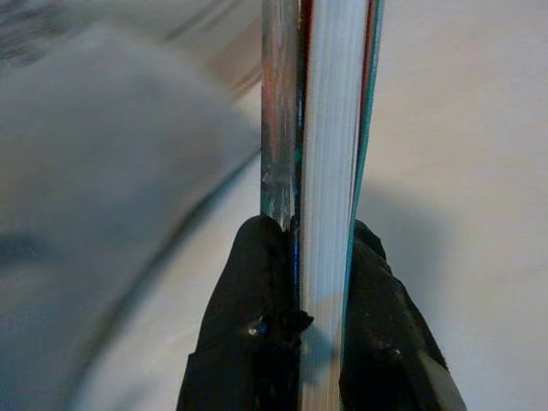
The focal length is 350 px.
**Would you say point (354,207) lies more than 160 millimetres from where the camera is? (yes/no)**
no

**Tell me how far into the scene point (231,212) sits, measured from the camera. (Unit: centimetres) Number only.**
37.5

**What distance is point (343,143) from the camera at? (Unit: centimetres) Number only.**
6.2

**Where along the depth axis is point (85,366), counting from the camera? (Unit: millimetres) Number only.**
303

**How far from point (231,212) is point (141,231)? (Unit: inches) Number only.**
3.8

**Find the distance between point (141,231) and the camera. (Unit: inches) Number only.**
12.5

